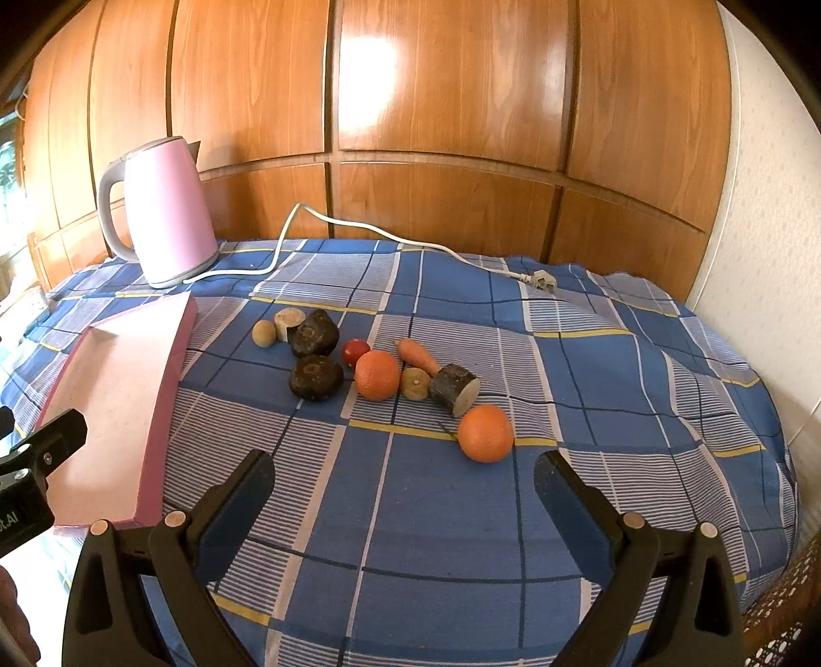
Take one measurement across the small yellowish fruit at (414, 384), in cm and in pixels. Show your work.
Physical span ≈ 2.6 cm
Opposite edges: (413, 400), (417, 367)
Span in the image = √((417 - 413)² + (400 - 367)²) = 33 px
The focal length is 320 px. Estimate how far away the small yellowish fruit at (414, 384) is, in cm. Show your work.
Depth = focal length × physical span / span in the image = 320 × 2.6 / 33 = 25.2 cm
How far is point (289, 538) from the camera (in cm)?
15.5
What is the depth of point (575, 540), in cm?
7.0
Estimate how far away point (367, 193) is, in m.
0.480
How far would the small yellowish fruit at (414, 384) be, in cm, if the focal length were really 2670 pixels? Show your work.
Depth = focal length × physical span / span in the image = 2670 × 2.6 / 33 = 210.4 cm
